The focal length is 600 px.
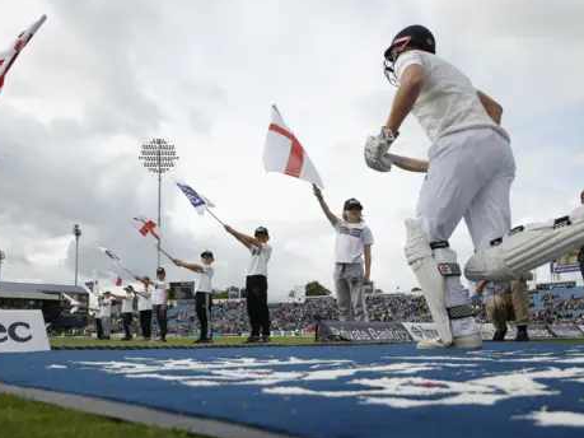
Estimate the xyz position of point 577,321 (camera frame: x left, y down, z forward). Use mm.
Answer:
(-15905, 5726, 34258)

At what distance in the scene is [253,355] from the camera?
4.15 metres

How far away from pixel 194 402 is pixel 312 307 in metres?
49.0

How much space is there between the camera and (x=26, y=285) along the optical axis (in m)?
64.6

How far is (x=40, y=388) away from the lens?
2140 millimetres

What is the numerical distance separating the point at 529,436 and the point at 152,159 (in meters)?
47.0

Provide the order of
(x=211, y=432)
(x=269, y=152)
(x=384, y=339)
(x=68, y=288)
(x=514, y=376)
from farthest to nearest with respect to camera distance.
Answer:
(x=68, y=288) > (x=384, y=339) > (x=269, y=152) > (x=514, y=376) > (x=211, y=432)

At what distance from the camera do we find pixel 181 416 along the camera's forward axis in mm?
1524

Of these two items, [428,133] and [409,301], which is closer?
[428,133]

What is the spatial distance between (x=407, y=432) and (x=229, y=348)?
15.2 ft

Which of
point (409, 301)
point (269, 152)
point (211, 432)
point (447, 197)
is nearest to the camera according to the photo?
point (211, 432)

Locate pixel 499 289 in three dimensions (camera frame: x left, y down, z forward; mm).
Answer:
(-2756, 940, 8119)

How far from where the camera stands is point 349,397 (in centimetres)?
178

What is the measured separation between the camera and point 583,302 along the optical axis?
127ft

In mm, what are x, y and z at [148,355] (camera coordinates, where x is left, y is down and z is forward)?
(1056, 1005, 4381)

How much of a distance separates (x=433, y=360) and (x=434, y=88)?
219 cm

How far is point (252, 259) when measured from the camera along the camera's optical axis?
8.98 metres

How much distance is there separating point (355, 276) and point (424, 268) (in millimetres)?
4446

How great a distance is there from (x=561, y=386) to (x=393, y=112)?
2.54 m

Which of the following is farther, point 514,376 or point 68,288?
point 68,288

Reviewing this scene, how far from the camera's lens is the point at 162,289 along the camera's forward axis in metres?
15.8

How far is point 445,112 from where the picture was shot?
4464mm
